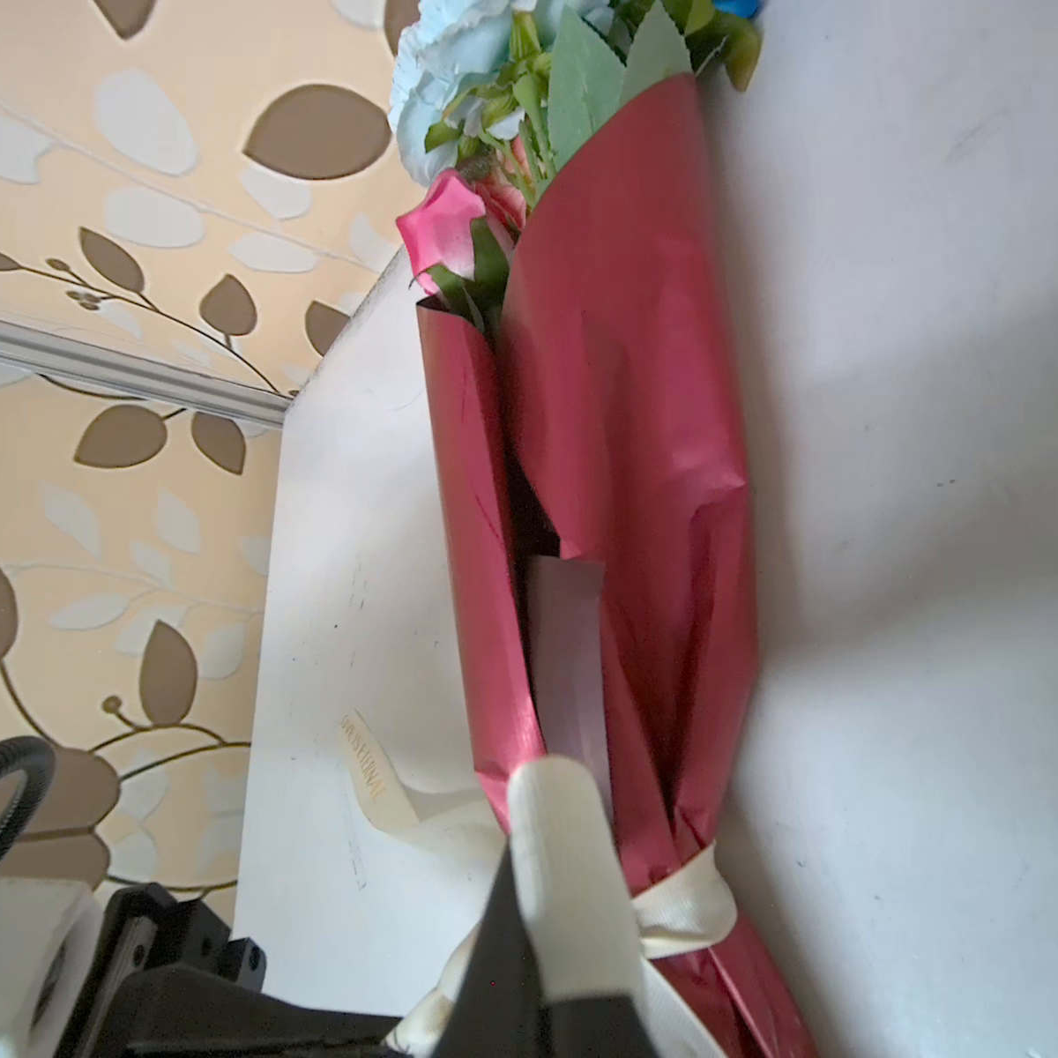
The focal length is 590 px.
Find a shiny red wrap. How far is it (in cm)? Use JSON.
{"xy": [598, 402], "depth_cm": 18.1}
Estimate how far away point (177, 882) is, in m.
0.652
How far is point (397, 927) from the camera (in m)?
0.332
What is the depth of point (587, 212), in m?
0.182
